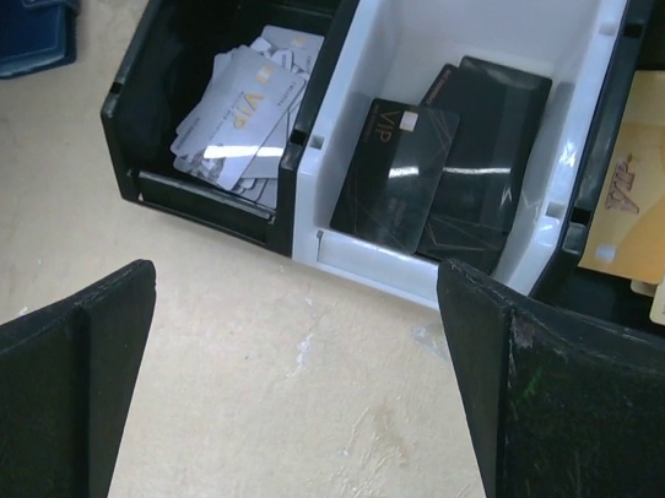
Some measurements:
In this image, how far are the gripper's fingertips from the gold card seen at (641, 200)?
About 20.8 centimetres straight-line.

